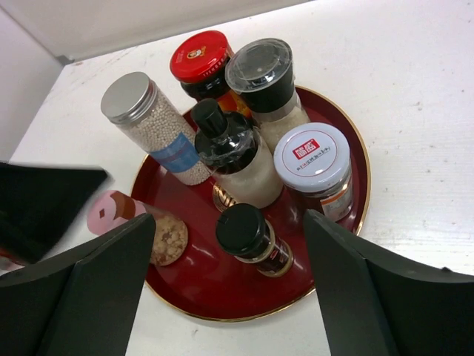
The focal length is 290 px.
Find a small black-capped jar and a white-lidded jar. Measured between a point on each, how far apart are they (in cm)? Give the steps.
Small black-capped jar: at (246, 235), depth ~ 21.4 cm
White-lidded jar: at (312, 156), depth ~ 23.6 cm
Offset across the image ~ 8.1 cm
Depth offset = 23.6 - 21.4 = 2.2 cm
Total distance = sqrt(offset across the image**2 + depth offset**2) = sqrt(8.1**2 + 2.2**2) = 8.4 cm
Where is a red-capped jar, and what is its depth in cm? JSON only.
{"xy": [198, 63], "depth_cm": 28.4}
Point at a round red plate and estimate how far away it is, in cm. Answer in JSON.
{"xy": [209, 285], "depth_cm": 32.0}
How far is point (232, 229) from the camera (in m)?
0.221
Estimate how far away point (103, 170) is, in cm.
22.7
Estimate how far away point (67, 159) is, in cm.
53.9
